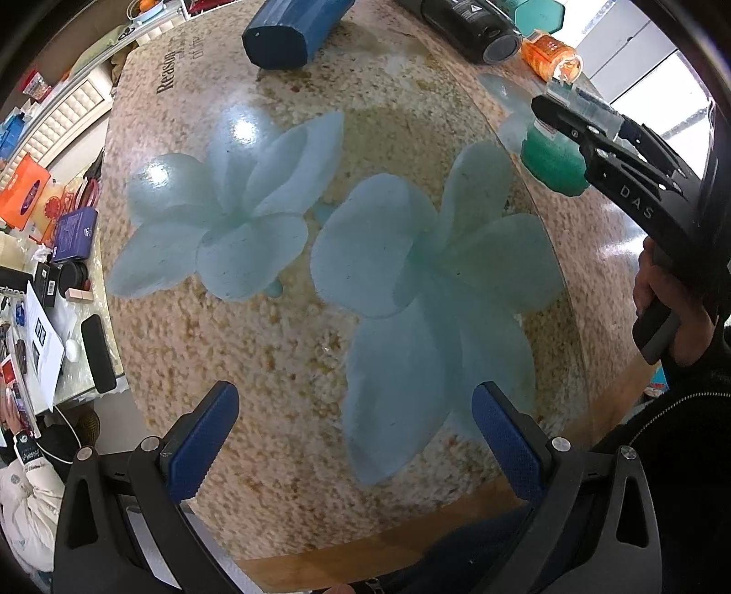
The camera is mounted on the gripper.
Question: Of the two, the point at (x=271, y=448) and the point at (x=583, y=336), which one is farther back?
Answer: point at (x=583, y=336)

Question: Can you measure the point at (x=600, y=269) to the point at (x=583, y=336), in centimetres? Leave out the unit.
Answer: 6.6

Question: How far is the point at (x=293, y=369) from where the picture was taken, in centimetres? Leave out the unit.
Answer: 15.2

Question: For this image, determine the depth of the point at (x=600, y=269). [centimetres] Leave out the unit.
Answer: 17.9

Question: From the camera's point of view, is the point at (x=454, y=425) more than 30 cm away?
Answer: no

Question: What's the distance from my viewpoint to the point at (x=354, y=356), in centimetres? Leave out the unit.
Answer: 15.6

